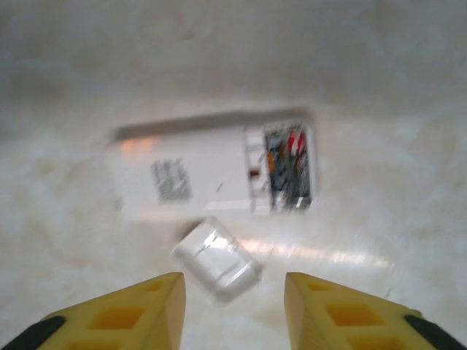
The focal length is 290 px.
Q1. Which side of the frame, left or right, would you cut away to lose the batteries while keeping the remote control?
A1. Right

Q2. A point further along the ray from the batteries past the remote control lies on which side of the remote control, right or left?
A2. Left

